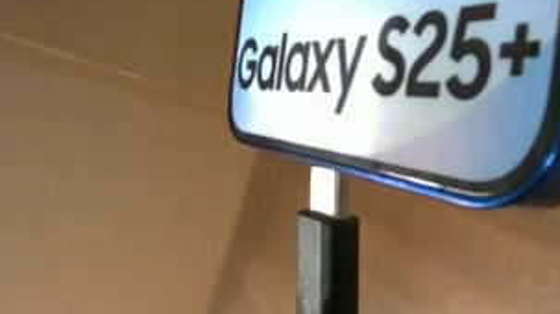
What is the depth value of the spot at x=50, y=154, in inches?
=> 30.8 inches
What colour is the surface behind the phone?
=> The surface is brown.
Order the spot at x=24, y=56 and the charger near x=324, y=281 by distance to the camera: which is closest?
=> the charger near x=324, y=281
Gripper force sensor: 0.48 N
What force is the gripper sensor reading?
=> The gripper force sensor reads 0.48 N.
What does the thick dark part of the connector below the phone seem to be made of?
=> It looks like it is made of plastic or rubber.
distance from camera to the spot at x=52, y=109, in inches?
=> 30.3 inches
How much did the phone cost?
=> Can't tell from the photo.
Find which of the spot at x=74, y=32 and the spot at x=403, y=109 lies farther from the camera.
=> the spot at x=74, y=32
